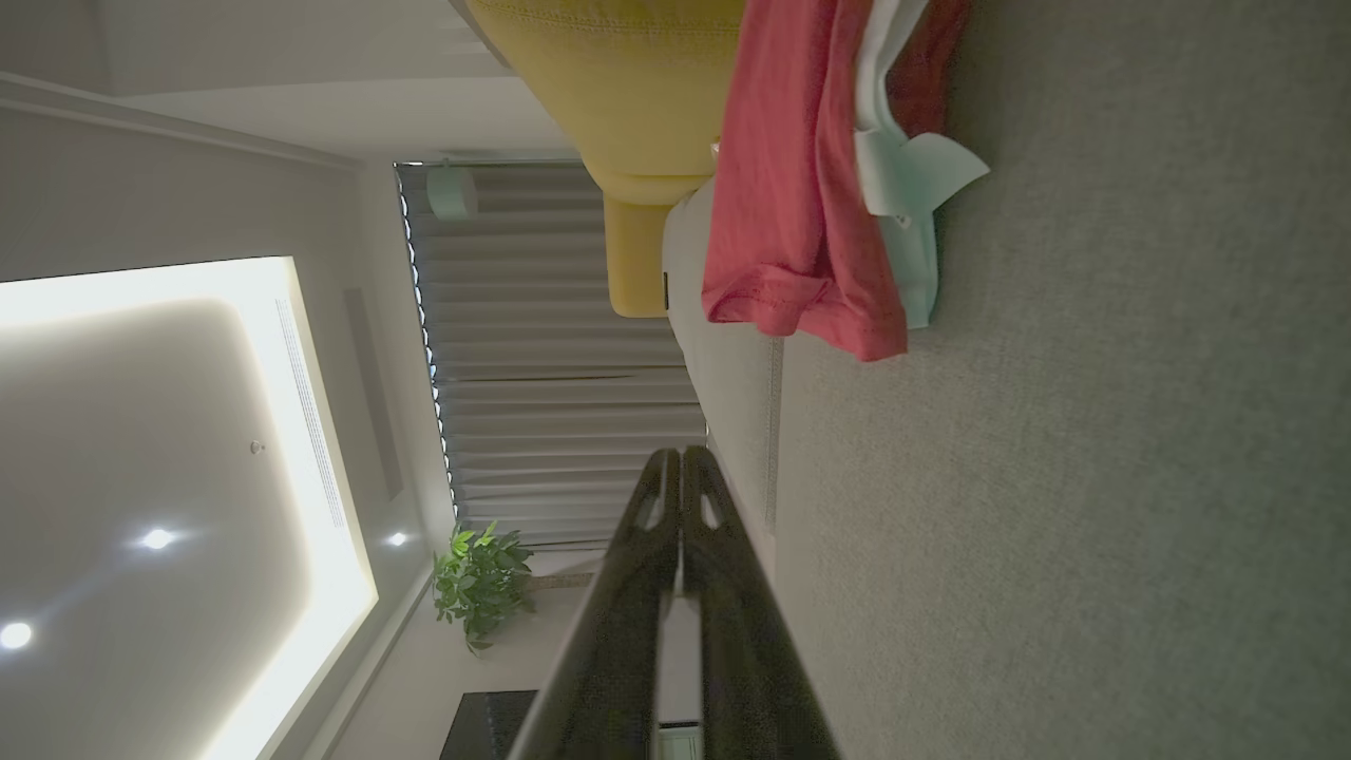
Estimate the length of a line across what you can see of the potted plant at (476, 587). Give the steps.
True size: about 64.0 cm
Endpoints: (433, 587), (526, 587)
Size in pixels = 526 - 433 = 93 px
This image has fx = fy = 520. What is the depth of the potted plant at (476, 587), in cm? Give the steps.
Depth = focal length * true size / size in pixels = 520 * 64.0 / 93 = 357.8 cm
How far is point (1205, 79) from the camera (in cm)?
9.8
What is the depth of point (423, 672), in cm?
325.5
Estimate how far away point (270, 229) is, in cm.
269.5
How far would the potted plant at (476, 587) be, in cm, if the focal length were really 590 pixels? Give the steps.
Depth = focal length * true size / size in pixels = 590 * 64.0 / 93 = 406.0 cm
